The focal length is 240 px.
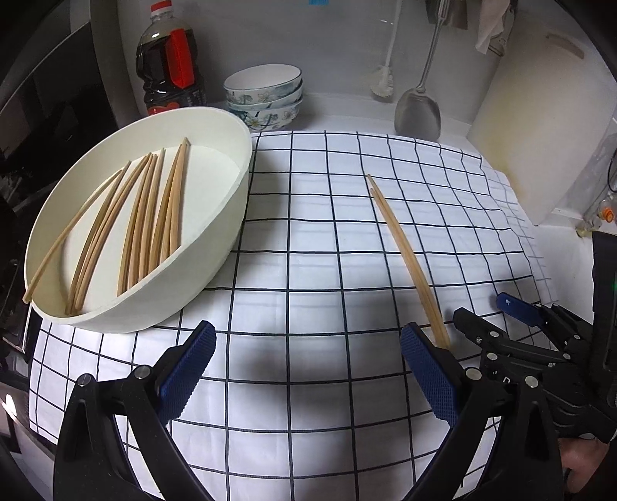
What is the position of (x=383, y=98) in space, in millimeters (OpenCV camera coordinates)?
(138, -298, 353)

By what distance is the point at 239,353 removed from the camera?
0.542ft

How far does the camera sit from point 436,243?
0.769 feet

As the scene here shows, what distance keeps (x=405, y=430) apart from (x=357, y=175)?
0.280 m

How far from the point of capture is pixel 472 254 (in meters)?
0.230

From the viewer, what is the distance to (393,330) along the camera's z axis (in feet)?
0.599

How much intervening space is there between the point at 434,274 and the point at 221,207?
200mm

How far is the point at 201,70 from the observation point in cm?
27.9

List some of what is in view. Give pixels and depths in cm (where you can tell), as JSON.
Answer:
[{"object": "white cutting board", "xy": [540, 127]}, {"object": "brush", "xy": [382, 83], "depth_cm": 31.9}, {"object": "dark sauce bottle", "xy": [170, 66]}, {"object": "metal spatula", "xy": [418, 112], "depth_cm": 29.8}, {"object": "checked cloth", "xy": [309, 270], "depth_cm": 20.9}, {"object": "cream oval tray", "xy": [216, 247], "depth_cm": 15.6}]

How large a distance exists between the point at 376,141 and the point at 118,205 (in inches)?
13.70

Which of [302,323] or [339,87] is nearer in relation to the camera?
[302,323]

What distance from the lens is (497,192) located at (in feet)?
0.983

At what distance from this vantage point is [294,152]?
0.285 meters

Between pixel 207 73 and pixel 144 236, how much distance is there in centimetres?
31.4

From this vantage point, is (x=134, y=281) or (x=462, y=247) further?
(x=462, y=247)

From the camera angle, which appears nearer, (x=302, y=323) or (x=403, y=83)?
(x=302, y=323)

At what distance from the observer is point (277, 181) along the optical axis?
0.267 m

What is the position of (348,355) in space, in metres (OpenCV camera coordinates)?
(0.031, 0.076, 0.171)
